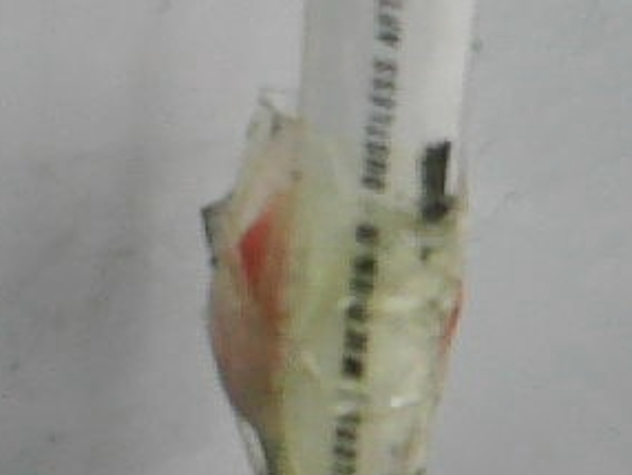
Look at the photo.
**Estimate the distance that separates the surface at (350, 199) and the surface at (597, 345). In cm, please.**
Roughly 12.1 cm.

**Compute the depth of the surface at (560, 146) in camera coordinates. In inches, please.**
Maybe 6.4 in.

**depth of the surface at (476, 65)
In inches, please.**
Maybe 5.8 in.

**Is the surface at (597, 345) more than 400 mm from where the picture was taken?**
no

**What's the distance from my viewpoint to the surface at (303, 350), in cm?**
It's roughly 8.9 cm from the lens.

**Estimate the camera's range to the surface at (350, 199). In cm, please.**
Somewhere near 8.3 cm.

